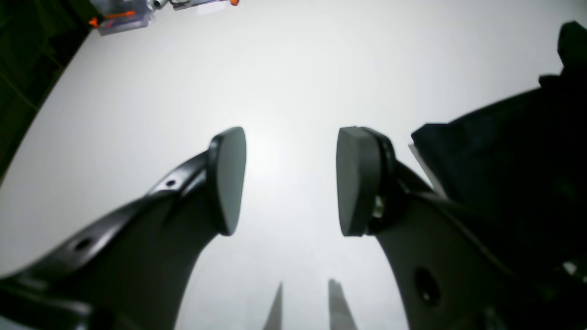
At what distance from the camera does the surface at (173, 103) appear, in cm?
Approximately 41.0 cm.
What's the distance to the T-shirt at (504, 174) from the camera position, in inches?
Roughly 9.3 in.
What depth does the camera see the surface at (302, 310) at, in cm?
That's 22.0 cm.
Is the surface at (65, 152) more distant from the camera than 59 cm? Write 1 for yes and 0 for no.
0
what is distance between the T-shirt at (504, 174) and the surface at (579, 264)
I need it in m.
Just about 0.087 m.
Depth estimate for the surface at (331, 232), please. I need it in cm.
I'd estimate 25.0 cm.
